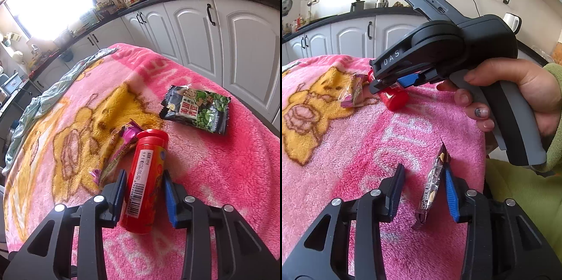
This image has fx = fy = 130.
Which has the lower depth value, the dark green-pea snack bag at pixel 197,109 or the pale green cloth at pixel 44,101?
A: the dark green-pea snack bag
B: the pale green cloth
A

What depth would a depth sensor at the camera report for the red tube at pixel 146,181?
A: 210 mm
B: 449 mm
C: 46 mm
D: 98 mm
D

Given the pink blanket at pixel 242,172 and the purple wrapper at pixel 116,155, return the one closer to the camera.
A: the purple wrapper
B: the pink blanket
B

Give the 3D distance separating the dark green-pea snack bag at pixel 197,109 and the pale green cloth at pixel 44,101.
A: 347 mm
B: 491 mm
B

